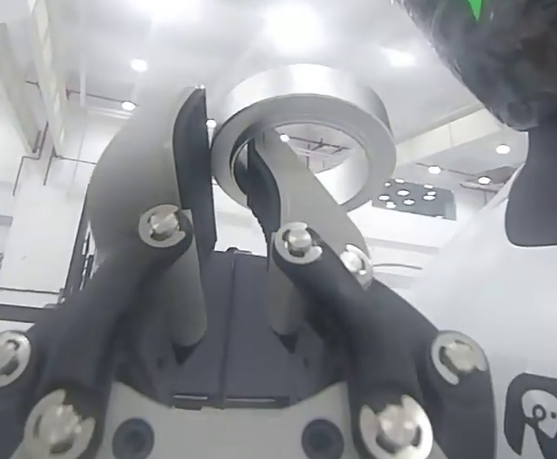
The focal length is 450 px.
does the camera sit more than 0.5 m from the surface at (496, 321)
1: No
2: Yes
1: No
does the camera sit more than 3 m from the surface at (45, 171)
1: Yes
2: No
1: Yes
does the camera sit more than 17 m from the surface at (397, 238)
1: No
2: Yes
1: No
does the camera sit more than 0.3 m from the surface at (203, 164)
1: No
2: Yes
1: No
